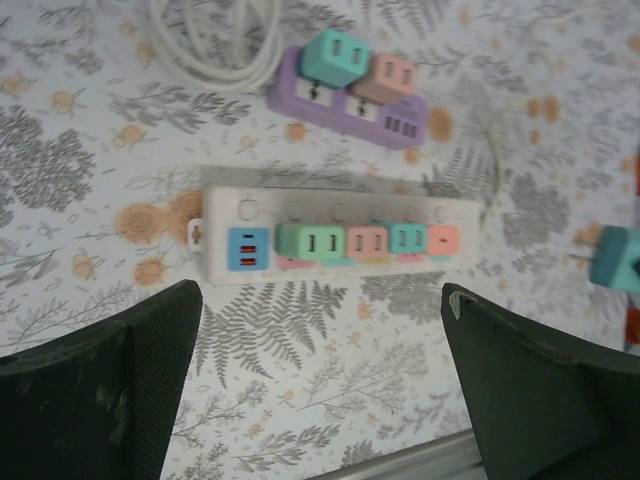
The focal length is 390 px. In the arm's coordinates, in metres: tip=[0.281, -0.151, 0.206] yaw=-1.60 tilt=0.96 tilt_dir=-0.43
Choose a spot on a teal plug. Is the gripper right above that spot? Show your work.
Teal plug: pixel (617, 257)
Going straight down, the gripper lands at: (212, 262)
Gap right in the picture: about 0.246 m
Gap up in the picture: about 0.005 m
Picture right, in the arm's axes = (cos(yaw), sin(yaw)) = (cos(-1.60), sin(-1.60)) = (-0.029, -1.000)
Picture up, in the arm's axes = (-sin(yaw), cos(yaw)) = (1.000, -0.029)
Move = gap right * picture right + gap up * picture up = 0.246 * (-0.029, -1.000) + 0.005 * (1.000, -0.029) = (-0.002, -0.246) m
Goal = tip + move = (0.281, -0.151) + (-0.002, -0.246) = (0.279, -0.397) m
Length of the move = sqrt((-0.002)^2 + (-0.246)^2) = 0.246 m
Lined up (within 0.02 m)? 0.246 >= 0.02, so no
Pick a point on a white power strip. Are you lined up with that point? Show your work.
White power strip: pixel (330, 205)
Going straight down, the gripper lands at: (212, 262)
Gap right in the picture: about 0.104 m
Gap up in the picture: about 0.047 m
Picture right, in the arm's axes = (cos(yaw), sin(yaw)) = (cos(-1.60), sin(-1.60)) = (-0.029, -1.000)
Picture up, in the arm's axes = (-sin(yaw), cos(yaw)) = (1.000, -0.029)
Move = gap right * picture right + gap up * picture up = 0.104 * (-0.029, -1.000) + 0.047 * (1.000, -0.029) = (0.044, -0.105) m
Goal = tip + move = (0.281, -0.151) + (0.044, -0.105) = (0.325, -0.256) m
Length of the move = sqrt(0.044^2 + (-0.105)^2) = 0.114 m
Lined up (within 0.02 m)? 0.114 >= 0.02, so no
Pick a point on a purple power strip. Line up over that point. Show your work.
Purple power strip: pixel (340, 110)
Going straight down, the gripper lands at: (212, 262)
Gap right in the picture: about 0.111 m
Gap up in the picture: about 0.131 m
Picture right, in the arm's axes = (cos(yaw), sin(yaw)) = (cos(-1.60), sin(-1.60)) = (-0.029, -1.000)
Picture up, in the arm's axes = (-sin(yaw), cos(yaw)) = (1.000, -0.029)
Move = gap right * picture right + gap up * picture up = 0.111 * (-0.029, -1.000) + 0.131 * (1.000, -0.029) = (0.128, -0.115) m
Goal = tip + move = (0.281, -0.151) + (0.128, -0.115) = (0.409, -0.266) m
Length of the move = sqrt(0.128^2 + (-0.115)^2) = 0.172 m
Lined up already (within 0.02 m)? 0.172 >= 0.02, so no
